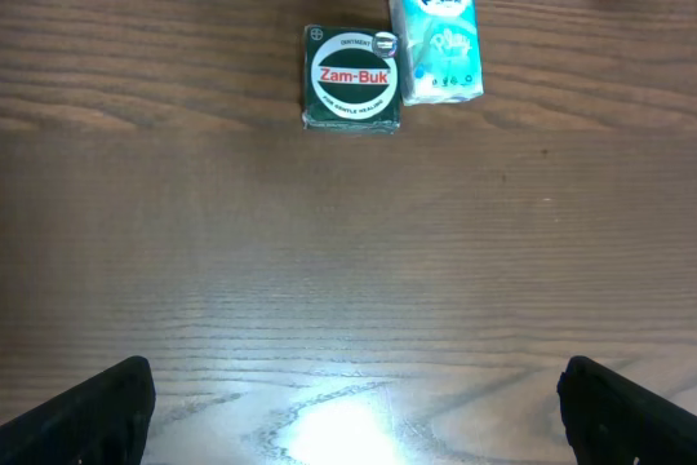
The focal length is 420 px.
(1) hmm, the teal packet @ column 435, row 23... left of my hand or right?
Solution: Right.
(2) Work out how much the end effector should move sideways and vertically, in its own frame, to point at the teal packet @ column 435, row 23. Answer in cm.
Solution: Right by 5.2 cm / up by 7.5 cm.
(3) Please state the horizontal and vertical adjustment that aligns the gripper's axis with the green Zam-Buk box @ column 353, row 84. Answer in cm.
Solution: Left by 0.1 cm / up by 4.0 cm.
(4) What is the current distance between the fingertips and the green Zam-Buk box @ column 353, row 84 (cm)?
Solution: About 21.8 cm.
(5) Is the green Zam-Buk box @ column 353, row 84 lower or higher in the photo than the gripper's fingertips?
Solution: Higher.
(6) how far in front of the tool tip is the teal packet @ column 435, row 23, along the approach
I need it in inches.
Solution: About 9.0 in.
